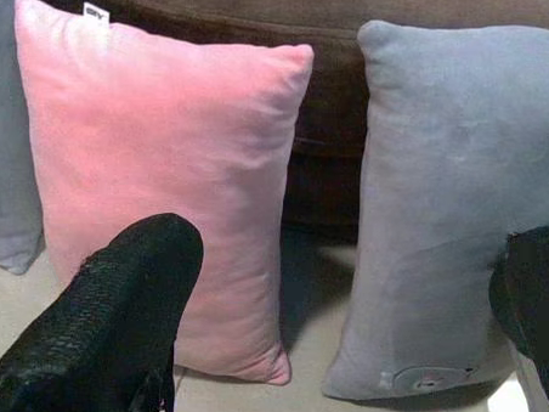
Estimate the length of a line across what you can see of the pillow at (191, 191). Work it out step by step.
True span ≈ 22.9 cm
Opposite edges: (37, 181), (282, 198)
Apparent span = √((282 − 37)² + (198 − 181)²) = 246 px
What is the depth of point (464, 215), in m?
0.378
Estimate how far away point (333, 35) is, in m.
0.411
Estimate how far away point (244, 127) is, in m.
0.388
